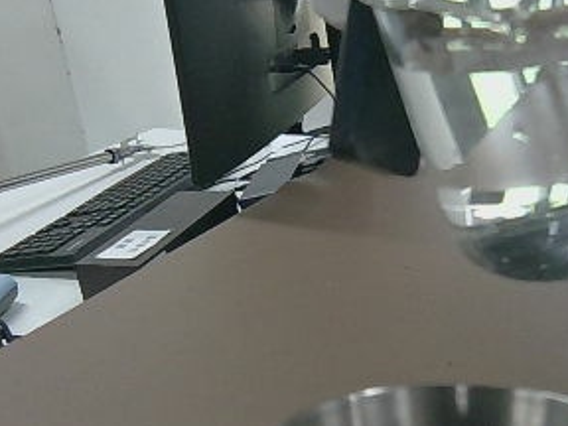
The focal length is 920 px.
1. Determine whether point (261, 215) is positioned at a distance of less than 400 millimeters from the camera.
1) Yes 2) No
2
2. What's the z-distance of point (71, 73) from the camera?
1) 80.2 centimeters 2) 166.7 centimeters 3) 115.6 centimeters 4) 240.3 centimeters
4
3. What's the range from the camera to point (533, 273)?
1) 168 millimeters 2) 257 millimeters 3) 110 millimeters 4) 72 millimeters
1
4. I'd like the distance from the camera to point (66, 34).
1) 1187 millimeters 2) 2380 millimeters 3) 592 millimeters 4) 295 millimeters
2
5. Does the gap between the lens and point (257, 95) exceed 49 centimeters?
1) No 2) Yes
2
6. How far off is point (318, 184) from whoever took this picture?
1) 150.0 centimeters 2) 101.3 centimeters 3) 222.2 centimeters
2
